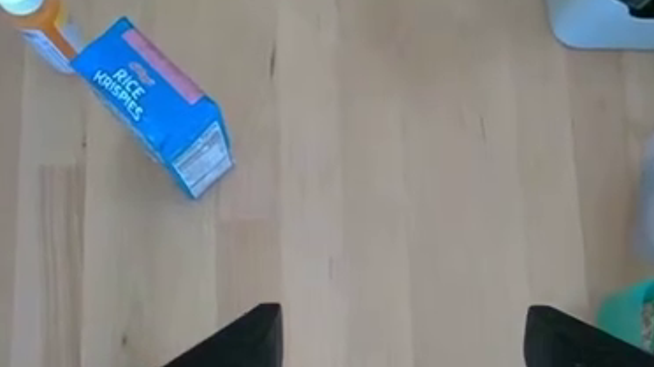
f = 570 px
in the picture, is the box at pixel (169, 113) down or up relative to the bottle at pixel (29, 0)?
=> Down.
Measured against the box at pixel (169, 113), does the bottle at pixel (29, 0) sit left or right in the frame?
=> Left.
